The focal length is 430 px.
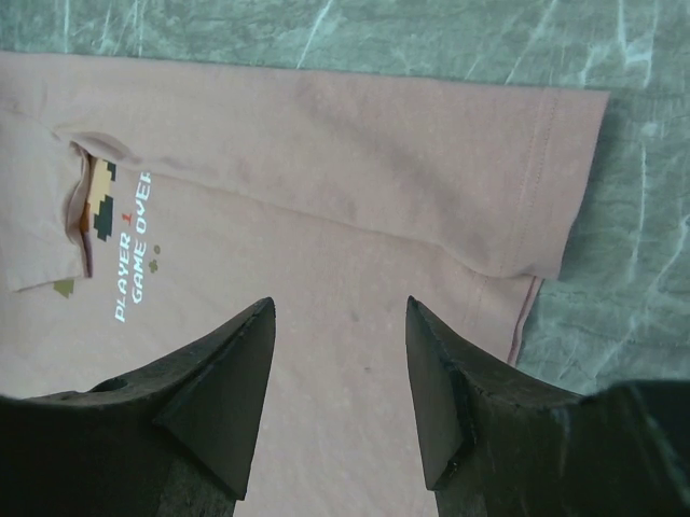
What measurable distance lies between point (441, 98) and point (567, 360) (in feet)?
0.458

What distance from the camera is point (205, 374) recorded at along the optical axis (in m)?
0.083

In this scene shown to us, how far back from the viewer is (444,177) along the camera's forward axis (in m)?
0.214

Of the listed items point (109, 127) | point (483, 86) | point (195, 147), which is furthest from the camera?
point (109, 127)

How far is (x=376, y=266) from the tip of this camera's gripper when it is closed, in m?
0.093

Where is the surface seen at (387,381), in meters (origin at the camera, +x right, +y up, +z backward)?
(0.020, -0.072, -0.243)

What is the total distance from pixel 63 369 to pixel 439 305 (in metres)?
0.413

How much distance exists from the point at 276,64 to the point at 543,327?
0.215 m

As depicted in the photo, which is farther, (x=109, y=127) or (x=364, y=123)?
(x=109, y=127)

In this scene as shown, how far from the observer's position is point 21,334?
1.555ft

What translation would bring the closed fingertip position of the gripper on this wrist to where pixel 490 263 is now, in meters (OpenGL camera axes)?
(0.071, 0.015, -0.054)

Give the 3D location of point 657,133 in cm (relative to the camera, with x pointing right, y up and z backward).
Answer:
(12.4, 5.0, -17.1)

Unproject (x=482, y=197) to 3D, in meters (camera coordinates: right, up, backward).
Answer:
(0.063, 0.029, -0.206)

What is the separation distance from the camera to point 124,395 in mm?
66

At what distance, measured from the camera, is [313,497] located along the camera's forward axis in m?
0.280

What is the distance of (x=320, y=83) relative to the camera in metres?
0.245

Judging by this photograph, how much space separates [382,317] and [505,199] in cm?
9.2

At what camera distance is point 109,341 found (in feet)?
1.257

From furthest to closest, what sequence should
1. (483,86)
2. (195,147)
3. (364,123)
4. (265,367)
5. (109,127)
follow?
(109,127)
(195,147)
(364,123)
(483,86)
(265,367)

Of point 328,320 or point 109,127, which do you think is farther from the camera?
point 109,127

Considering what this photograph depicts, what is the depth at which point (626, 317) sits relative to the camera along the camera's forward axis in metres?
0.183

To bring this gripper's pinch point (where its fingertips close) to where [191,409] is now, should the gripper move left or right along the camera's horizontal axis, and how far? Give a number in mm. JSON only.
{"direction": "left", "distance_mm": 23}

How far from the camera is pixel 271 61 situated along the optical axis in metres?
0.262

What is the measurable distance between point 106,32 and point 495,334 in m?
0.375

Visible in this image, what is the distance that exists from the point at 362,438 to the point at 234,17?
27.9 cm

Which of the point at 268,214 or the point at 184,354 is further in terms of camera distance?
the point at 268,214

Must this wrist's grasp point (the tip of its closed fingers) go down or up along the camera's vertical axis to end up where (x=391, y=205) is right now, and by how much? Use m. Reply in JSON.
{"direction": "up", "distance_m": 0.046}
